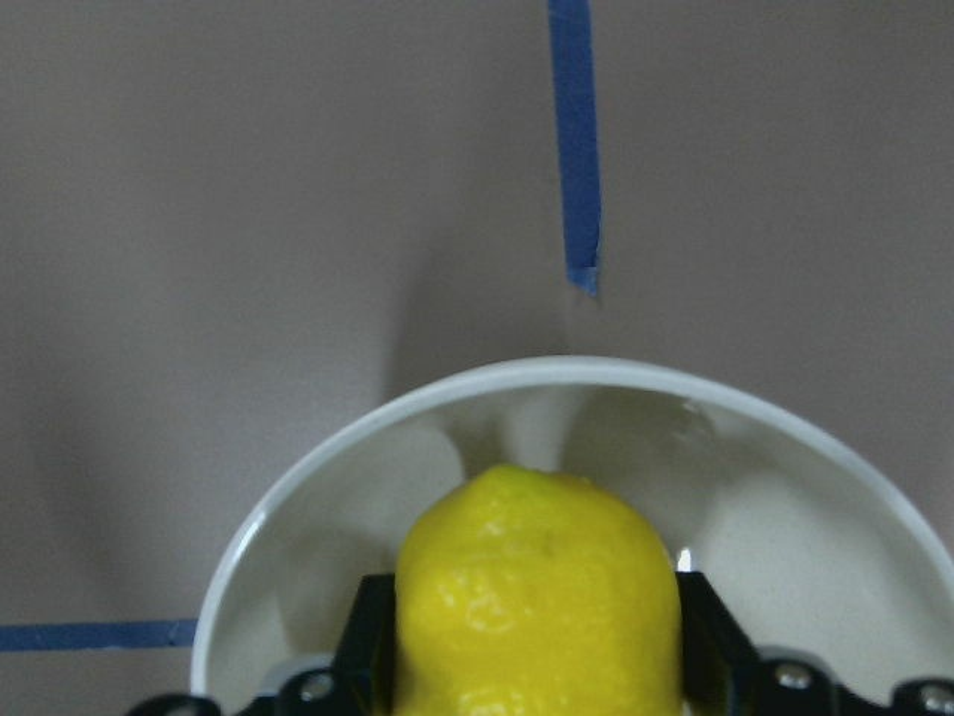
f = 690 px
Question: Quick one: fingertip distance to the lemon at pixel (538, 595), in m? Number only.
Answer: 0.038

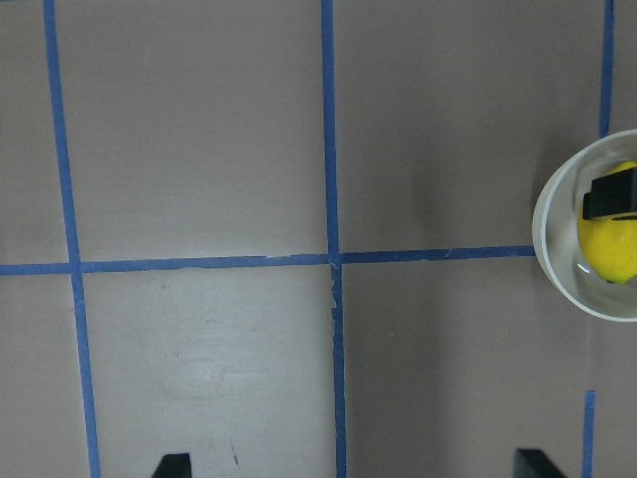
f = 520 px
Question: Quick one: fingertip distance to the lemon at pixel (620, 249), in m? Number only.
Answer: 0.362

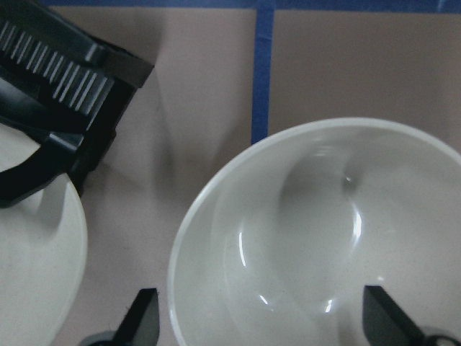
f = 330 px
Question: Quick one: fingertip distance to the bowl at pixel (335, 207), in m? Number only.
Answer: 0.081

